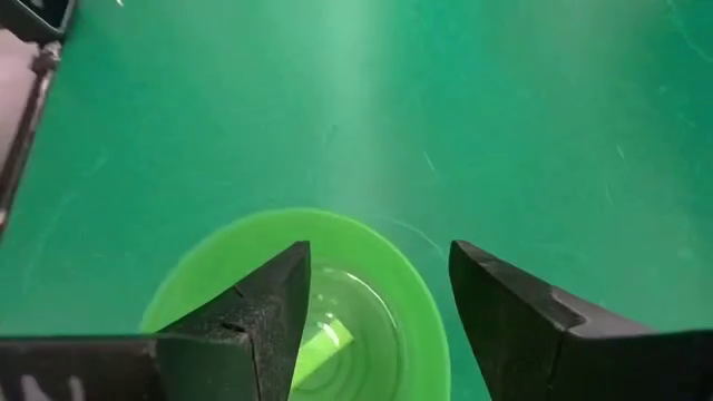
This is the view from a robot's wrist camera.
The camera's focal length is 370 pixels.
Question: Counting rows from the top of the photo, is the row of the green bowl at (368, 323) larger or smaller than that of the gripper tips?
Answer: larger

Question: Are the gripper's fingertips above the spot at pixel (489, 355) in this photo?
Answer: yes

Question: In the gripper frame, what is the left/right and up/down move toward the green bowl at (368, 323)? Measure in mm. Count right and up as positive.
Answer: -5, -70

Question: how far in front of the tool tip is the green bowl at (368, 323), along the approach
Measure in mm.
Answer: 58

